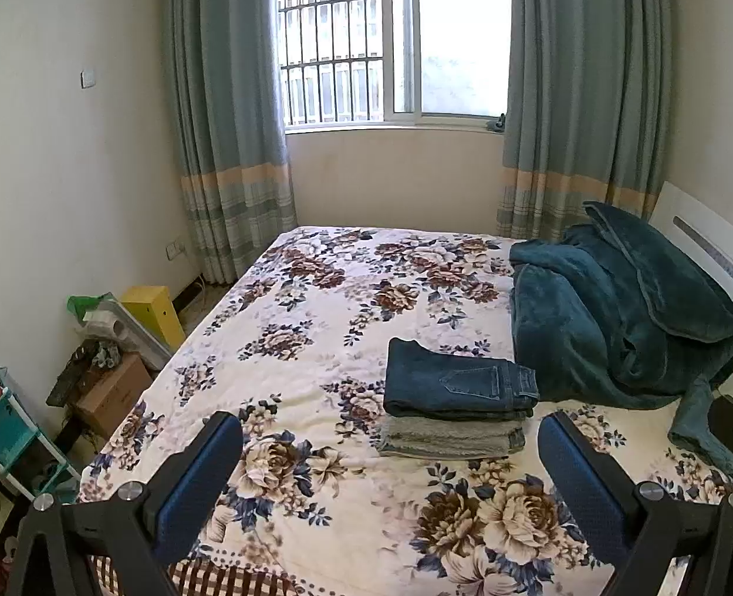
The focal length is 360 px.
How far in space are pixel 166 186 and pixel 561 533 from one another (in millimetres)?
2274

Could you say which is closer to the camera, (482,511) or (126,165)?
(482,511)

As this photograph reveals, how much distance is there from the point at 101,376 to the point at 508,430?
147.8 centimetres

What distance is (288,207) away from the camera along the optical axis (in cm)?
187.0

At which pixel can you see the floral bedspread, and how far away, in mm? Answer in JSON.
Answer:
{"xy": [327, 498], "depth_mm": 594}

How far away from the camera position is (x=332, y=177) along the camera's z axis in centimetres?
179.2

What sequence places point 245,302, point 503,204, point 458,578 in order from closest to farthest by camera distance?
point 458,578 < point 245,302 < point 503,204

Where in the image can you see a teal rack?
[4,433]

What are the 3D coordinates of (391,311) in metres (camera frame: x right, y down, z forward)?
(0.077, 0.041, 1.084)

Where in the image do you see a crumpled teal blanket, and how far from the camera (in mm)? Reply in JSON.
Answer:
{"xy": [621, 322], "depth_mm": 711}

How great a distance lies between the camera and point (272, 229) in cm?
194.0

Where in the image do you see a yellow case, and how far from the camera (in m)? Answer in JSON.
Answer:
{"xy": [154, 313], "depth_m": 1.430}

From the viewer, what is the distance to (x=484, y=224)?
168.6 centimetres

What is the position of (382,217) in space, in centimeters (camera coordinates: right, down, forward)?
(8.1, -42.1, 183.8)

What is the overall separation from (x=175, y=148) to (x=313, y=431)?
6.150 feet

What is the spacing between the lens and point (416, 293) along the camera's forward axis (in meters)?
1.152

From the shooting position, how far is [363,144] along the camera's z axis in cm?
166.3

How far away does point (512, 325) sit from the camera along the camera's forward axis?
971 millimetres

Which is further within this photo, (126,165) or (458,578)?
(126,165)

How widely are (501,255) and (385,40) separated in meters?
1.223

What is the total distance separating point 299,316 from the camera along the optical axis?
1.085 m
